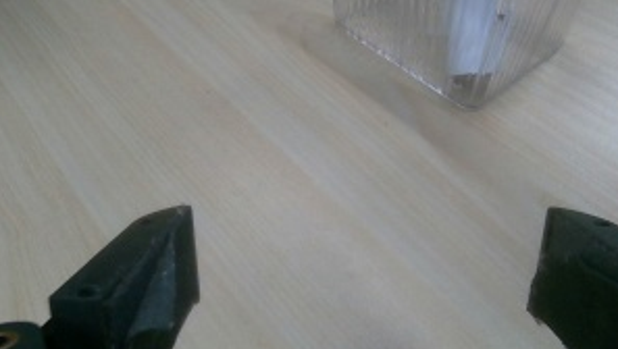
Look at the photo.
In this image, the depth of the spot at (602, 306) is roughly 7.4 centimetres.
From the camera's viewpoint, the farther of the spot at (138, 129) and the spot at (479, 231) is the spot at (138, 129).
From the viewpoint of this photo, the spot at (75, 131) is 22.0 centimetres away.
For the spot at (427, 254) versus the spot at (371, 82), closer to the camera is the spot at (427, 254).
